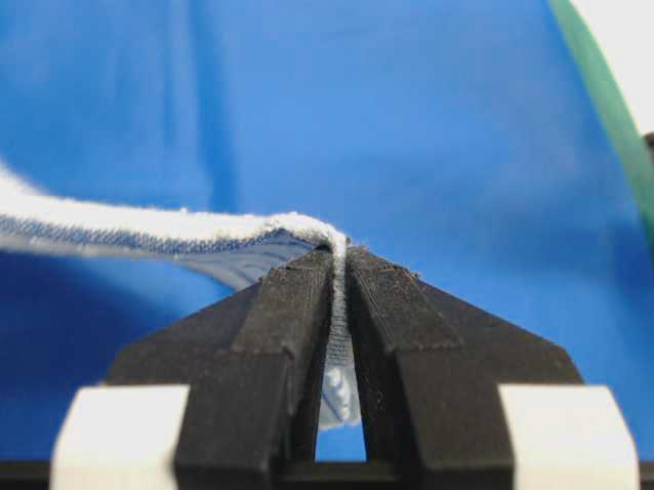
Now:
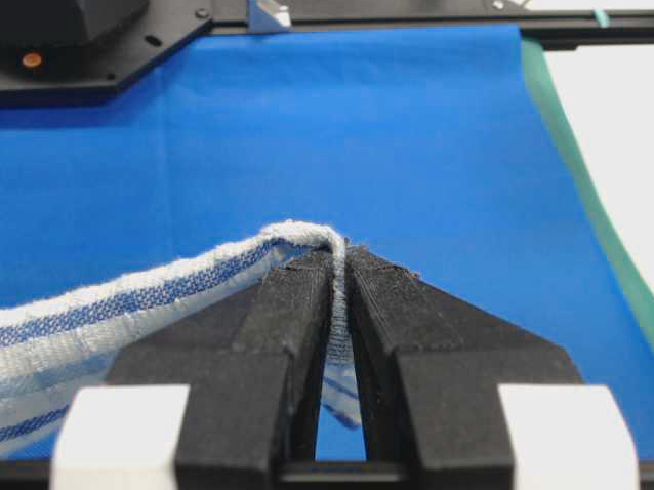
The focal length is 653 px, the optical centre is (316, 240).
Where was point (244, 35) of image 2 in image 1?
out of view
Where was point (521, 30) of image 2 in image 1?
out of view
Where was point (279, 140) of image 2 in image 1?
out of view
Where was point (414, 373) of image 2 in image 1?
on the gripper
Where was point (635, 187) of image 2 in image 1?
out of view
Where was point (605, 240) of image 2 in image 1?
out of view
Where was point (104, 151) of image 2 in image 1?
out of view
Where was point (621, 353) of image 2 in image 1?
[526, 29]
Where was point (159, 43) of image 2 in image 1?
out of view
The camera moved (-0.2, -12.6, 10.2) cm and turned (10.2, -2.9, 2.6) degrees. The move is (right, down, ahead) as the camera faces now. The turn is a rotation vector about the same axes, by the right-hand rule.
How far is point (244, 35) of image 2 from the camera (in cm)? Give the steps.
Match in image 1: out of view, so can't triangulate
Depth by eye ≈ 42.6 cm
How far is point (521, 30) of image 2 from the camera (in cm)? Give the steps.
Match in image 1: out of view, so can't triangulate
Depth by eye ≈ 44.9 cm
